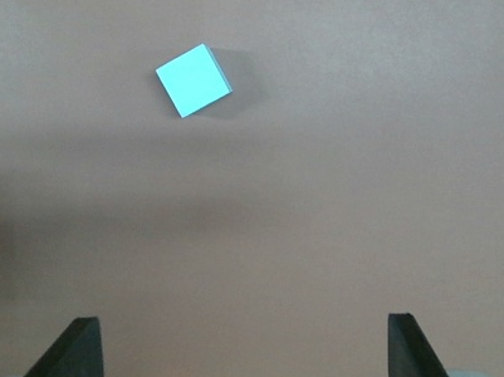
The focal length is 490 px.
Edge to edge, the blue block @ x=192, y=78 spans 6 centimeters.
